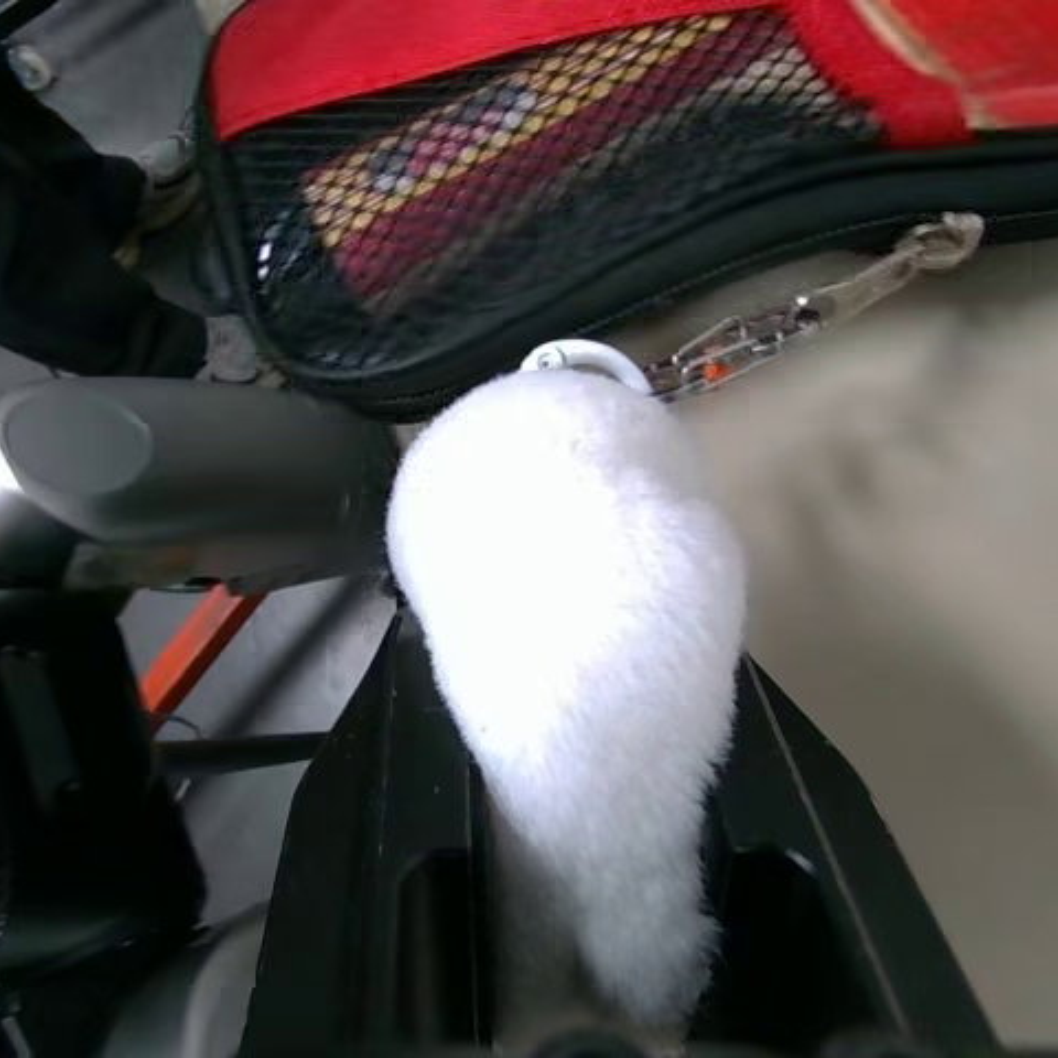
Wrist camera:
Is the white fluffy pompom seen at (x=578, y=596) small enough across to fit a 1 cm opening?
no
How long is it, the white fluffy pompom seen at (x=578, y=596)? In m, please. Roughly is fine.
0.05 m
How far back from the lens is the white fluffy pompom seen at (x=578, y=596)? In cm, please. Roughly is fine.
6 cm
